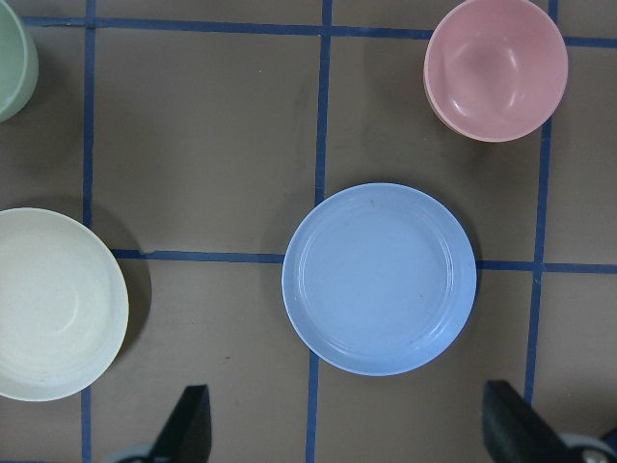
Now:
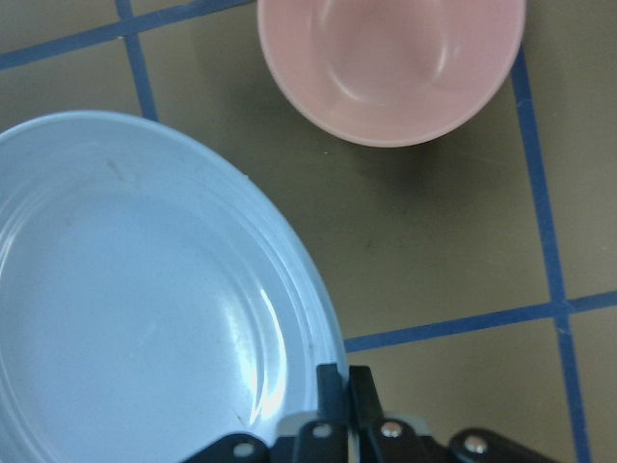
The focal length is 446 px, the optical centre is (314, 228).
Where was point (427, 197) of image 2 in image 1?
[478, 181]
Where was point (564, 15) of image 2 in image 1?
[578, 97]
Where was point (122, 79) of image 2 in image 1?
[313, 61]
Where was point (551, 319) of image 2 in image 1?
[532, 272]
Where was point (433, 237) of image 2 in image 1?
[475, 206]
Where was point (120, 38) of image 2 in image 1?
[319, 36]
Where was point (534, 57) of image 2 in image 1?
[556, 116]
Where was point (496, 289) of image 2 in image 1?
[504, 246]
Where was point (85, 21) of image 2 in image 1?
[299, 19]
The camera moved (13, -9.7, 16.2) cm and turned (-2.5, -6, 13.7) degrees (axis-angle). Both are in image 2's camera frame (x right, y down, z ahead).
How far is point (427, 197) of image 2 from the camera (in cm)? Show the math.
Same point in image 1: (478, 181)
Lens distortion: small
With the camera's turn undone = (478, 181) rotated by (2.5, 6, -13.7) degrees = (515, 114)
Parallax in x = 515 − 427 = 88 px
Pixels from centre = 515 − 314 = 201 px
Depth = (focal length × move right − pixels from centre × move ahead) ÷ parallax = (446 × 13 − 201 × 16.2) ÷ 88 = (5798 − 3256.2) ÷ 88 = 2541.8 ÷ 88 = 28.9 cm
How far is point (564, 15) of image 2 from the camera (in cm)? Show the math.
Same point in image 1: (578, 97)
Lens distortion: small
With the camera's turn undone = (578, 97) rotated by (2.5, 6, -13.7) degrees = (605, -4)
Parallax in x = 605 − 564 = 41 px
Pixels from centre = 605 − 314 = 291 px
Depth = (focal length × move right − pixels from centre × move ahead) ÷ parallax = (446 × 13 − 291 × 16.2) ÷ 41 = (5798 − 4714.2) ÷ 41 = 1083.8 ÷ 41 = 26.4 cm
